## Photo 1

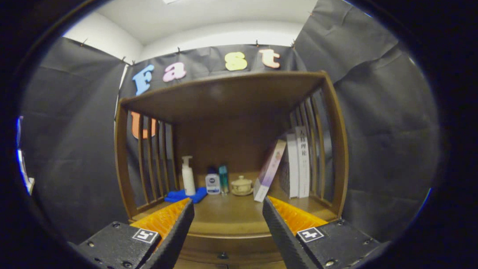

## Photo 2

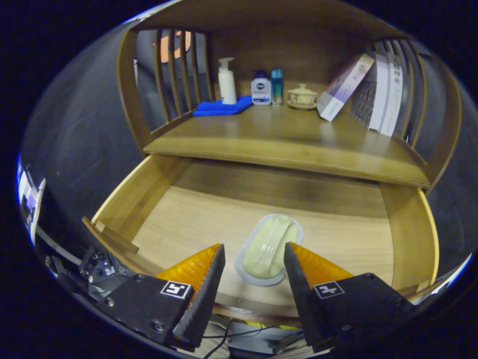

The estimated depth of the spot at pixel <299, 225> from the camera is 24 centimeters.
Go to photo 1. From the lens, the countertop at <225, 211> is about 37 centimeters away.
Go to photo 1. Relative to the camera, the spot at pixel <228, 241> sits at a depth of 22 centimeters.
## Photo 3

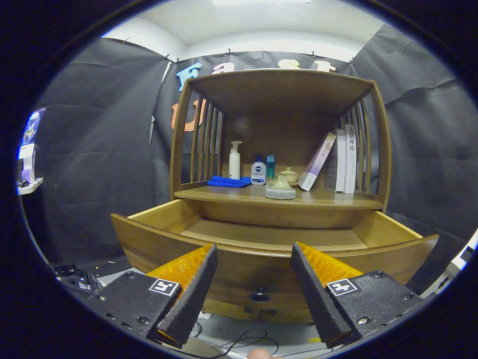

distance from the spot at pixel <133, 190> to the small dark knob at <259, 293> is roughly 122 centimeters
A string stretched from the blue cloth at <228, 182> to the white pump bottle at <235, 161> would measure 11 centimeters.
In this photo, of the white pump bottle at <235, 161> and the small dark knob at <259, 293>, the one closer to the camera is the small dark knob.
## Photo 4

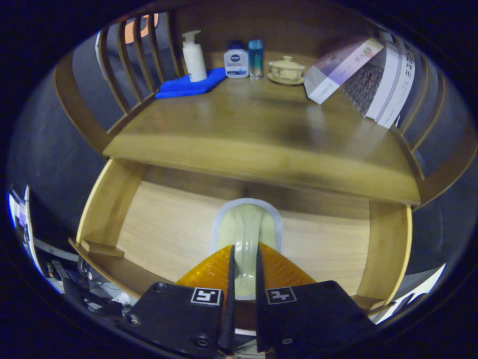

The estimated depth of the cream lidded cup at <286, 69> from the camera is 24 centimeters.
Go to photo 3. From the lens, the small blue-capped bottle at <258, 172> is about 66 centimeters away.
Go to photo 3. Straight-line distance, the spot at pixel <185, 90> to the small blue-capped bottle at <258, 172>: 45 centimeters.
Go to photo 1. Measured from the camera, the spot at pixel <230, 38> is 135 centimeters away.
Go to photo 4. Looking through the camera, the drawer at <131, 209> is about 27 centimeters away.
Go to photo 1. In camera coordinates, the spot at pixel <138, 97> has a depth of 30 centimeters.
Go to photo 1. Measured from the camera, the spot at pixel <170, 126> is 61 centimeters away.
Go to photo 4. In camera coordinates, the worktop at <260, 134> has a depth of 19 centimeters.
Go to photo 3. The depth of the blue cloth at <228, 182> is 58 centimeters.
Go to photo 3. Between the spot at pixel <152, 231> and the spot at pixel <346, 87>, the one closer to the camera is the spot at pixel <152, 231>.
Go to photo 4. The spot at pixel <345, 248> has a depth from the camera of 21 centimeters.
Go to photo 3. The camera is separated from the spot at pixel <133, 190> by 104 centimeters.
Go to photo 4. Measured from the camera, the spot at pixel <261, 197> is 27 centimeters away.
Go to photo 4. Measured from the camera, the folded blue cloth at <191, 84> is 28 centimeters away.
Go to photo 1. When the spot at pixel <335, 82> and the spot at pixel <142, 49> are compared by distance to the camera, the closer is the spot at pixel <335, 82>.
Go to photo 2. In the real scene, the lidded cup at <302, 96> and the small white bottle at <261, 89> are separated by 13 centimeters, point to point.
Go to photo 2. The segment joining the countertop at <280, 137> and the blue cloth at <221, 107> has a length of 22 centimeters.
